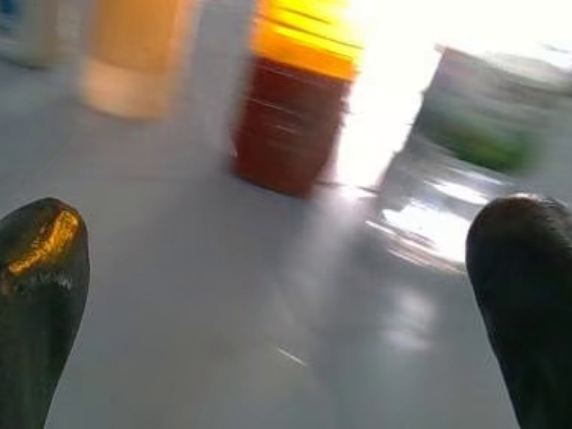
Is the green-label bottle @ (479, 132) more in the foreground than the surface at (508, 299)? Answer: no
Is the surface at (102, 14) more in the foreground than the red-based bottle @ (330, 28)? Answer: no
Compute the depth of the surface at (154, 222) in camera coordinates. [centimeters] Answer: 22.8 cm
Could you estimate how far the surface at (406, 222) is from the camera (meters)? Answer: 0.277 m
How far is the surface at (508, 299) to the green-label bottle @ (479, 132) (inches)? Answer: 6.7 in
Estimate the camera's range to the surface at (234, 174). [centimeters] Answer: 28.2 cm
